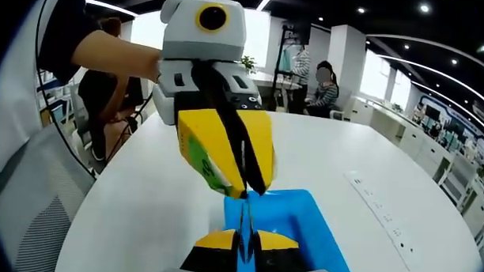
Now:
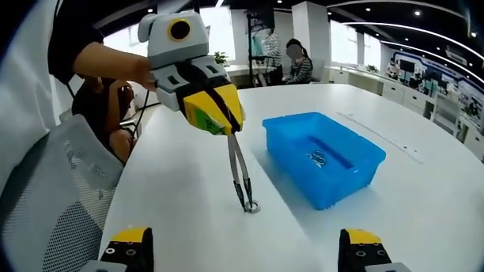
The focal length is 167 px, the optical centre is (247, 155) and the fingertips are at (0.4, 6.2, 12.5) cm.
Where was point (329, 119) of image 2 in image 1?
[315, 206]
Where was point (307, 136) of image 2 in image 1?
[287, 214]
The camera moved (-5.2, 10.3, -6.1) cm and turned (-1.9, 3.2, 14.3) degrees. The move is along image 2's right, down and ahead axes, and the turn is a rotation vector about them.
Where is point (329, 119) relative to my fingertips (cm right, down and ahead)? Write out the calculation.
Match in image 1: (315, 206)
Lens distortion: too large to triangulate
Depth by eye ≈ 26.6 cm
Right of the camera ≈ 14.5 cm
Down from the camera ≈ -6.4 cm
From the fingertips = (right, down, depth) − fingertips = (14.5, -6.4, 26.6) − (0.4, 6.2, 12.5) = (14.1, -12.6, 14.1) cm
Between the fingers? no
